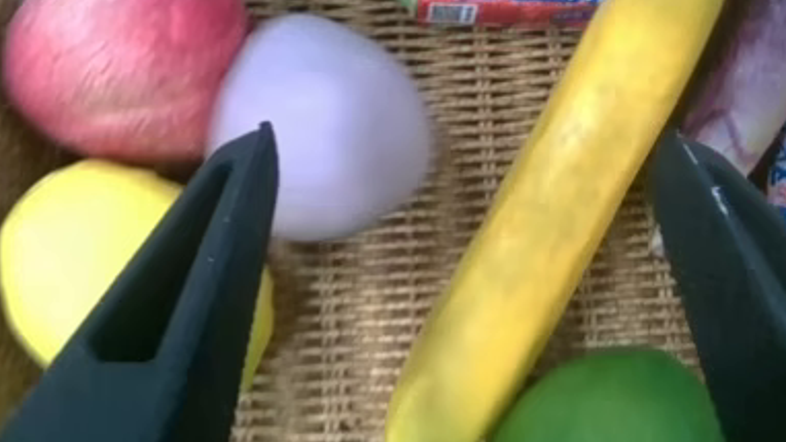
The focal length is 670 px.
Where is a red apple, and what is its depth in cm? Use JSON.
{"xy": [128, 44], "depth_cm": 17.0}
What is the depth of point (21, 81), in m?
0.17
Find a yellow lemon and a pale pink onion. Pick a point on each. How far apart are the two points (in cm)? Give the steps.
Yellow lemon: at (97, 253), depth ≈ 16.5 cm
Pale pink onion: at (326, 128), depth ≈ 18.0 cm
Difference across the image ≈ 6.4 cm
Depth difference = 18.0 − 16.5 = 1.5 cm
Total distance = √(difference across the image² + depth difference²) = √(6.4² + 1.5²) = 6.6 cm
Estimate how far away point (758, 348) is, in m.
0.09
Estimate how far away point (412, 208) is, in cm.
23.3
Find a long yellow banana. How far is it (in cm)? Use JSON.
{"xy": [585, 179], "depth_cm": 19.8}
